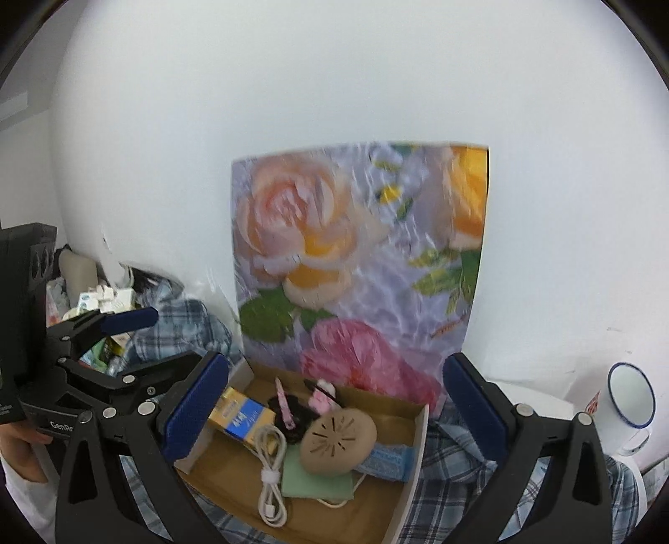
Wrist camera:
the spot at pixel x=325, y=235 depth from viewpoint:
25.8 cm
sensor-to-spot at pixel x=310, y=288 distance:
28.4 cm
lens-to-spot at pixel x=311, y=303 distance:
28.9 cm
Euclidean distance the spot at pixel x=325, y=235 to the spot at pixel x=424, y=363:
16.6 cm
farther one between the spot at pixel x=422, y=258 and the spot at pixel x=197, y=136:
the spot at pixel x=197, y=136
the spot at pixel x=493, y=432 distance from lens:
6.0 cm
